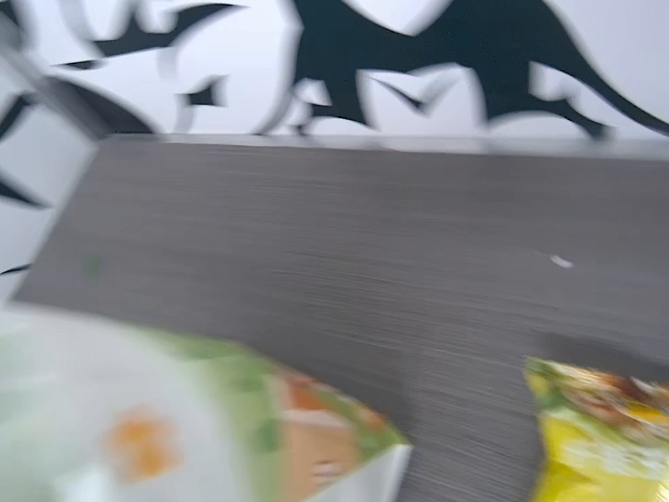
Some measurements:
(1) what is distance between the spot at (572, 11) and the spot at (301, 319)
Measure in millimetres. A rough figure will do.
Solution: 343
(2) what is distance between the spot at (112, 282) and the spot at (251, 91)
Measure in millimetres. A rough figure will do.
Solution: 299
(3) what is distance between the spot at (483, 440) and the spot at (651, 471)
Measure in millimetres. A rough figure will do.
Solution: 112
(4) What's the z-distance of the spot at (114, 94) from the camera? Measure in millimetres. A rough figure will do.
Solution: 694
(5) Let me know the depth of the spot at (572, 11). Measure in millimetres. A rough figure will do.
Solution: 382
(6) Give me the range from the camera to the spot at (483, 440). Measure in millimetres. A rough figure will do.
Solution: 361
(7) How far is the spot at (651, 471) from me, looking through this camera? Measure in millimetres. A rough figure will do.
Solution: 276
(8) depth of the spot at (301, 319)
Measure in millimetres. A rough figure will do.
Solution: 468
